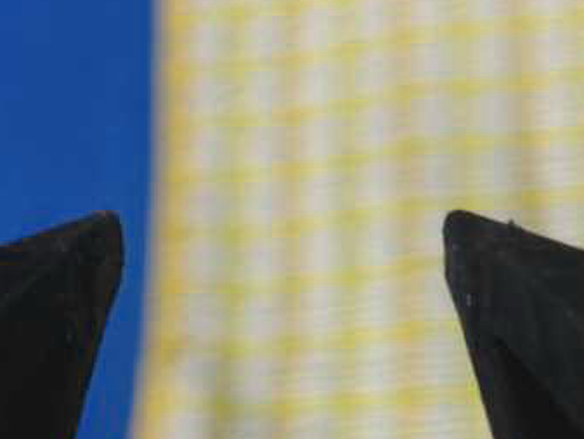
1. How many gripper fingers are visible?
There are two gripper fingers visible.
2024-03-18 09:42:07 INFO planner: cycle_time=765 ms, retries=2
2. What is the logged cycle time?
The logged cycle time is 765 ms.
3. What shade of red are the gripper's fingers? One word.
Black
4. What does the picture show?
Two dark, pointed gripper fingers are in front of a blurry yellow and white checked cloth, with a plain blue area on the left.
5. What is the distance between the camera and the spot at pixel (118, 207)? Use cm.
Along the camera's viewing axis, the spot at pixel (118, 207) is 26.4 cm out.
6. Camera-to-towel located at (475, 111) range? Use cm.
From the look of it, the towel located at (475, 111) is 24.7 cm from the camera.
